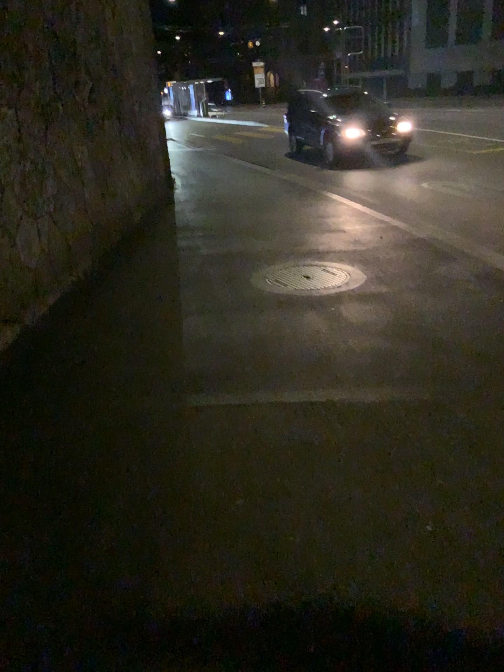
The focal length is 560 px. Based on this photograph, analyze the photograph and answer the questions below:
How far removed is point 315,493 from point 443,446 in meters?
0.66

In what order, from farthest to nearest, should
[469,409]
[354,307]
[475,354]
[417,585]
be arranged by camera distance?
1. [354,307]
2. [475,354]
3. [469,409]
4. [417,585]

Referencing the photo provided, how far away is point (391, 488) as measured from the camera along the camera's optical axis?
2.21m

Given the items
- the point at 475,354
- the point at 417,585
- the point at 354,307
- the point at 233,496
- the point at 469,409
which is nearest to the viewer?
the point at 417,585

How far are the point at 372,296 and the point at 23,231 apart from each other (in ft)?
8.65

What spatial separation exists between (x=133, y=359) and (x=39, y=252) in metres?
1.46

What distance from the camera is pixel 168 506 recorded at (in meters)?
2.17

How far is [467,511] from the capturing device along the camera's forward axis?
208 centimetres

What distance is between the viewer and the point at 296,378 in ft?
10.3

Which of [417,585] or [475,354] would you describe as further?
[475,354]

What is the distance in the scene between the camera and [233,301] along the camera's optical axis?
434 centimetres

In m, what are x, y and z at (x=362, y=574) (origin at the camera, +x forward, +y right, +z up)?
(1.81, 0.36, -0.80)

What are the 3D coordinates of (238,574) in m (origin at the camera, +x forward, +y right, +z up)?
(1.83, -0.04, -0.81)

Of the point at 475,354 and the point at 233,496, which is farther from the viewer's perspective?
the point at 475,354

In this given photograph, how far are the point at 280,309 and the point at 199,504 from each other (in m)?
2.16

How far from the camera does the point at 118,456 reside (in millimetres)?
2488

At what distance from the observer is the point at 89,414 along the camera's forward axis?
285 cm

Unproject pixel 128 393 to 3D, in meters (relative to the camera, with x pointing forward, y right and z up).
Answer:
(3.05, -0.67, -0.36)

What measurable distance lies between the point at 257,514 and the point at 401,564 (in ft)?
1.79

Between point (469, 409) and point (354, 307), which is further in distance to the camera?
point (354, 307)

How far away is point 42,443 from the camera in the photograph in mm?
2615

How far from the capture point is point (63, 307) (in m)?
4.47

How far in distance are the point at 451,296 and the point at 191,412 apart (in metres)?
2.36
